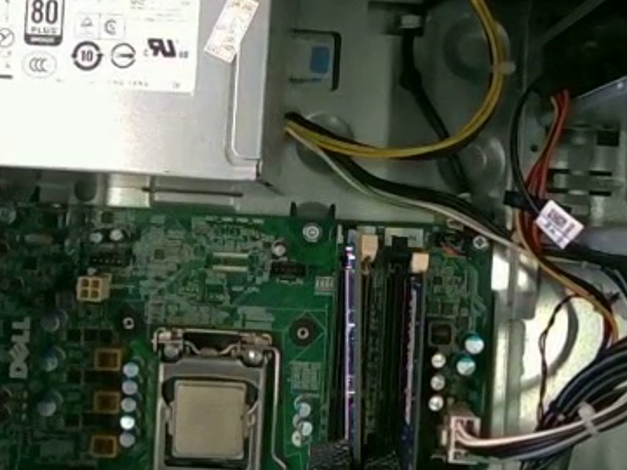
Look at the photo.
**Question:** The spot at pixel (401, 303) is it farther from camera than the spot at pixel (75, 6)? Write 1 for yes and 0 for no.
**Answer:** 1

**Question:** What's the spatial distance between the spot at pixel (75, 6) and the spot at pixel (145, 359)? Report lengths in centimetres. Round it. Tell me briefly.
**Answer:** roughly 18 cm

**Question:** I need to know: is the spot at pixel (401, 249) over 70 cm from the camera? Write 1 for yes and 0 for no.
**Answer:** 0

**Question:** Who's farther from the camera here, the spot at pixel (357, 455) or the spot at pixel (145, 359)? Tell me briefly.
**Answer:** The spot at pixel (145, 359), I'd say.

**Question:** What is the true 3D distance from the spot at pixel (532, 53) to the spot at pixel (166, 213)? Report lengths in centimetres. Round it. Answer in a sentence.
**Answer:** My estimate is 17 cm.

